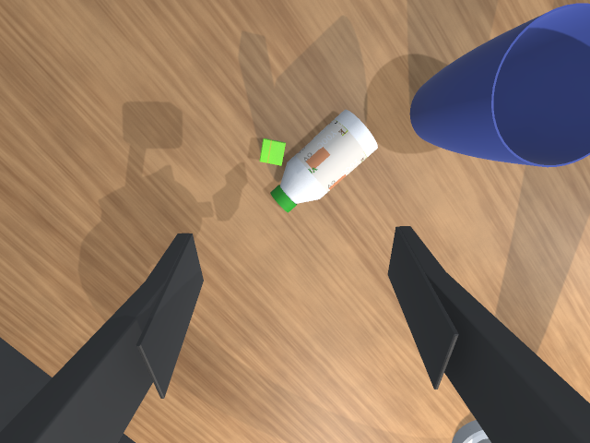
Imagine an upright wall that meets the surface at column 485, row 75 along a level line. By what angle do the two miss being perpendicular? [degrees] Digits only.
90
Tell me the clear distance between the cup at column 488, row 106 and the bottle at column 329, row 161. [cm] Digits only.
4.9
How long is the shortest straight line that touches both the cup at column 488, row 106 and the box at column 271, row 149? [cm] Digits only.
13.7
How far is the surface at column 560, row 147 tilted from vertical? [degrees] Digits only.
1
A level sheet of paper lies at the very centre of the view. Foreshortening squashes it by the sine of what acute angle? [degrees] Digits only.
75
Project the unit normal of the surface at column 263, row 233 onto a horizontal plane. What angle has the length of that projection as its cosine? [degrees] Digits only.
90
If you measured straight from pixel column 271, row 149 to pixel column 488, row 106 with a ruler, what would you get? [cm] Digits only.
18.0
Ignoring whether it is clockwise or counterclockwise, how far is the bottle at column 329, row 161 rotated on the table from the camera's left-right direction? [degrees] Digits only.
42
